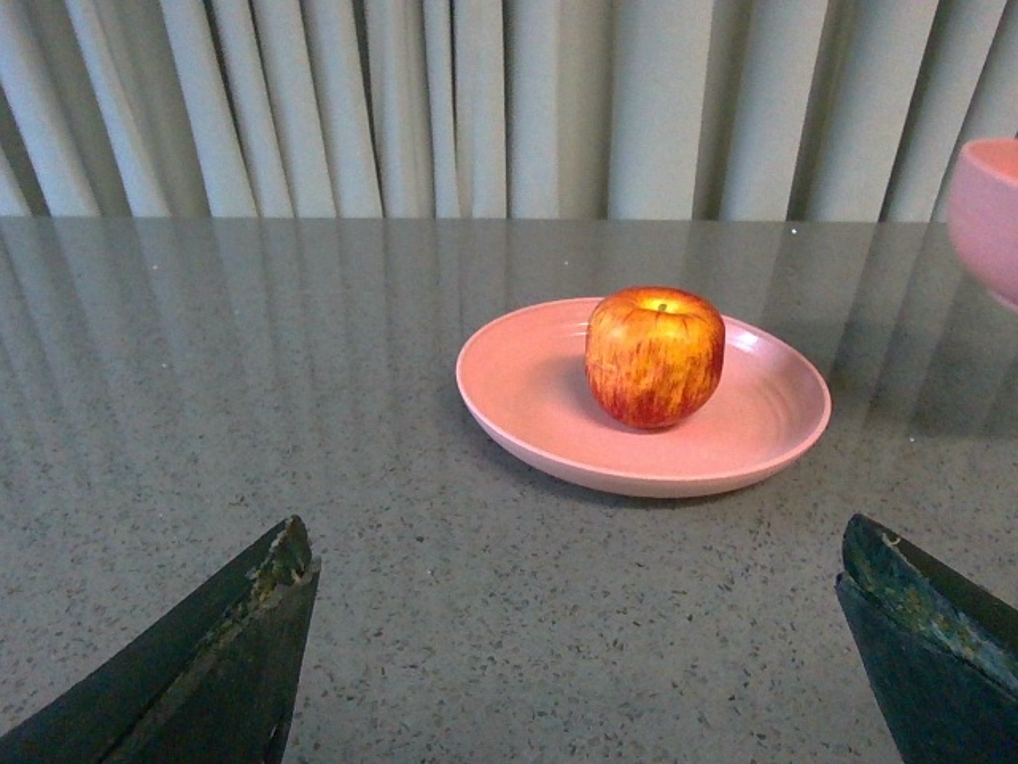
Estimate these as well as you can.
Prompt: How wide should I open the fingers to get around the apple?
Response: around 6.6 cm

